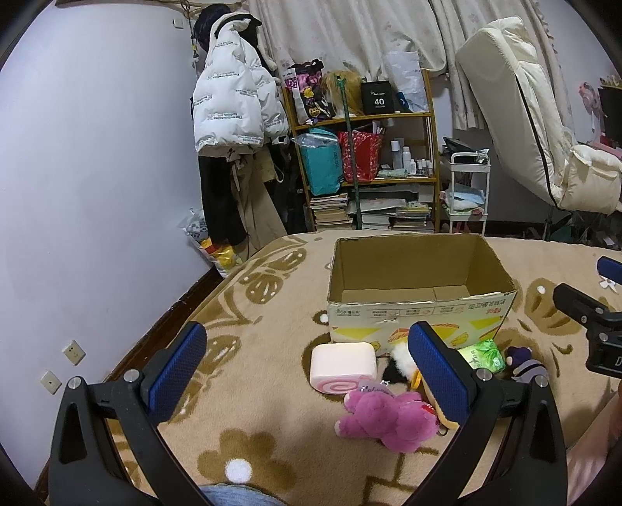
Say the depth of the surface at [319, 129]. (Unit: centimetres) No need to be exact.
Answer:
From where the picture was taken, the surface at [319, 129] is about 106 centimetres away.
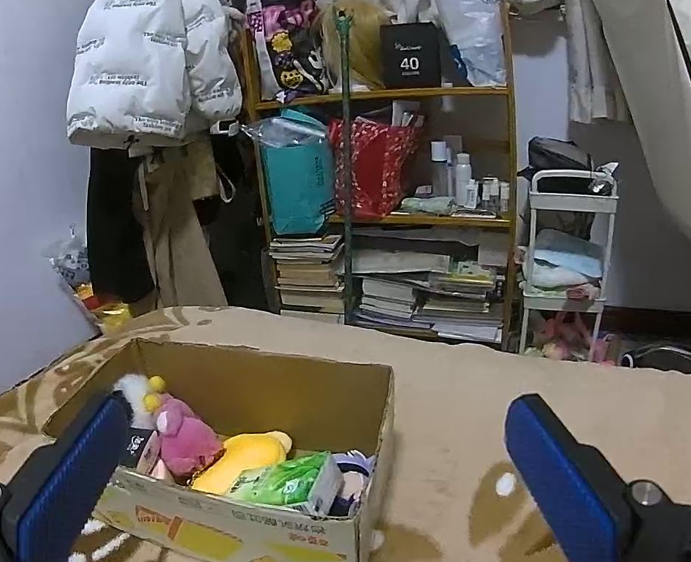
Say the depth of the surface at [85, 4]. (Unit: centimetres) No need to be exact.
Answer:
From where the picture was taken, the surface at [85, 4] is about 113 centimetres away.
